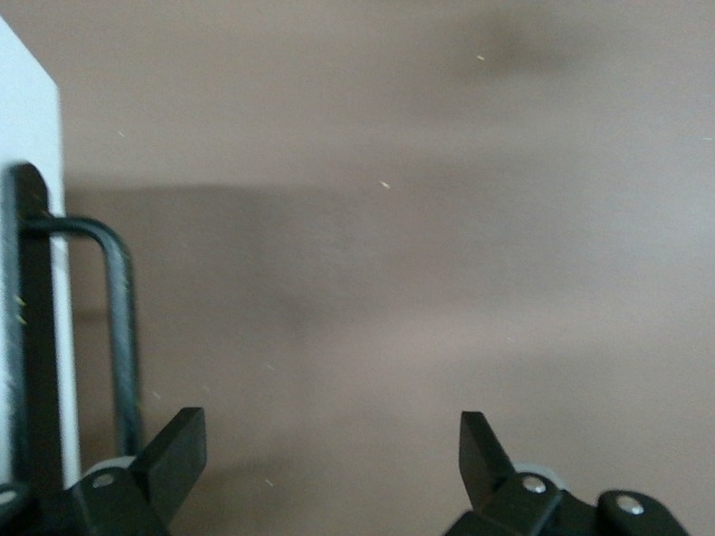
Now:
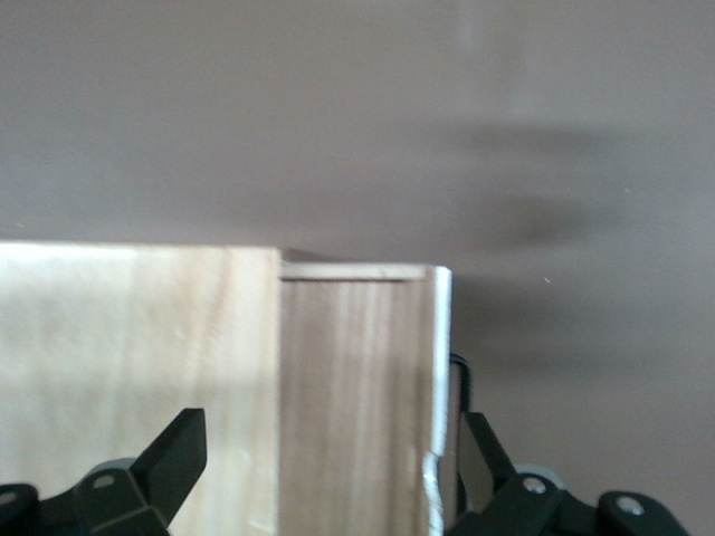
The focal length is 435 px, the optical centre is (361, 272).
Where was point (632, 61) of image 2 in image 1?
out of view
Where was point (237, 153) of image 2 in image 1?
out of view
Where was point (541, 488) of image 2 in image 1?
on the gripper
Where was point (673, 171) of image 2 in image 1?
[542, 34]
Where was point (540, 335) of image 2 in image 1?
[393, 270]
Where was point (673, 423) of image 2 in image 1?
[613, 384]
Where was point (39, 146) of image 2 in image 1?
out of view
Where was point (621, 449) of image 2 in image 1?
[548, 435]
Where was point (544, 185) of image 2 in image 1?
[366, 53]
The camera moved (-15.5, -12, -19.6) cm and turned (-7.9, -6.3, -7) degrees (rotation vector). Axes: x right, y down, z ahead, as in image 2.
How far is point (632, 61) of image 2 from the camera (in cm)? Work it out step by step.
Match in image 1: out of view, so can't triangulate
Depth by eye ~ 52.7 cm
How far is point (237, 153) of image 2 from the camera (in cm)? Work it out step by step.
Match in image 1: out of view, so can't triangulate
Depth by eye ~ 47.7 cm
